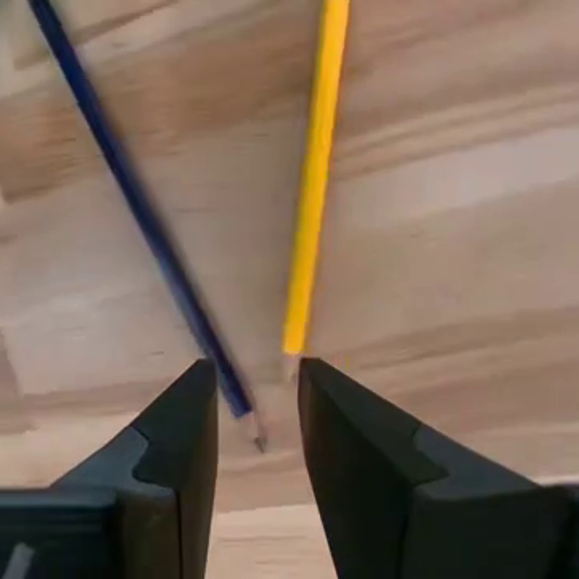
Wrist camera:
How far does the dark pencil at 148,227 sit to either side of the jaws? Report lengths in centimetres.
Left: 3.3 centimeters

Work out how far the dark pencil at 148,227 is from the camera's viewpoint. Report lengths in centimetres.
About 18.3 centimeters

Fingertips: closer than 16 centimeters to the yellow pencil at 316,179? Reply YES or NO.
YES

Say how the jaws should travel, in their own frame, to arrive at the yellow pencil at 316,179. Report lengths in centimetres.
Right: 2.2 centimeters, up: 3.1 centimeters and forward: 7.0 centimeters

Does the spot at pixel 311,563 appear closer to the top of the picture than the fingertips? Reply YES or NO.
NO

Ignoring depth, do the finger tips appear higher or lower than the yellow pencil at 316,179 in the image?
Lower

